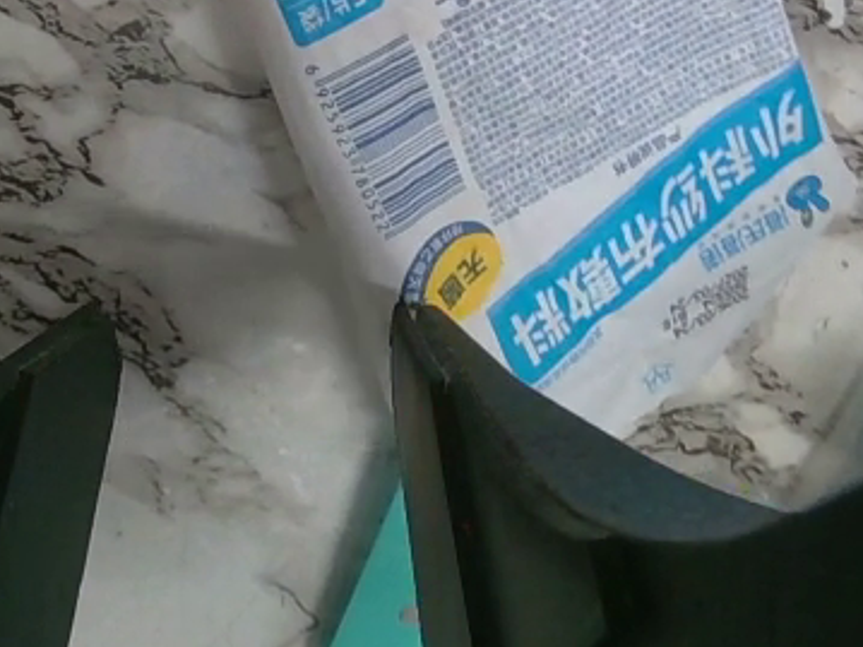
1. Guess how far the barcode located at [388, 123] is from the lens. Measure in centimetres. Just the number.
14.2
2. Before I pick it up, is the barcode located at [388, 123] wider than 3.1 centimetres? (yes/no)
No.
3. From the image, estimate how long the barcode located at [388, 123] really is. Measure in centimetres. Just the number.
2.6
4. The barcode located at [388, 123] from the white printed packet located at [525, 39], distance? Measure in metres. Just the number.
0.026
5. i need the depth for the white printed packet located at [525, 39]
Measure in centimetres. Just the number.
14.6
